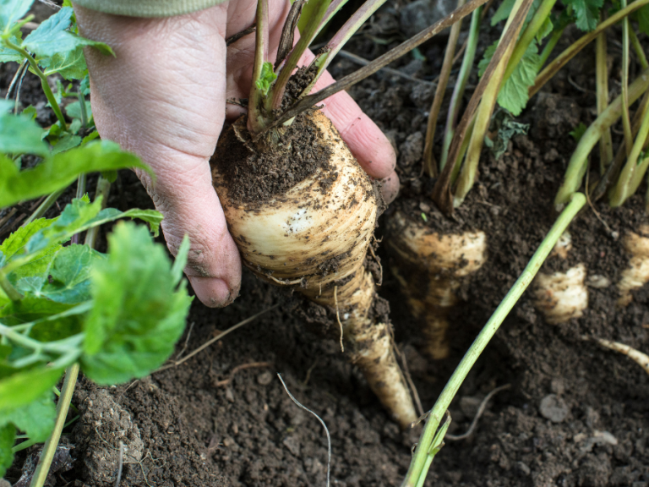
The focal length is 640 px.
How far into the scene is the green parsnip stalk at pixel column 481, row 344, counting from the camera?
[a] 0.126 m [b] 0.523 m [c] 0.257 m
[c]
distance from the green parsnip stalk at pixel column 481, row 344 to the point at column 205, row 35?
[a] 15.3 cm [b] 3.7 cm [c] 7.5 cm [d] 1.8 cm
[a]
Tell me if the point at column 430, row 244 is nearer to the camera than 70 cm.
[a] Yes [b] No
[a]
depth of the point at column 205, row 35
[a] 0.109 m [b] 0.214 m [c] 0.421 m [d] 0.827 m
[b]
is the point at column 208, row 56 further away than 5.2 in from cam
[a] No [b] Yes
[b]
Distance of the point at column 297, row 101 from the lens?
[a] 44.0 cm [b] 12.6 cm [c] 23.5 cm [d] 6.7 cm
[c]
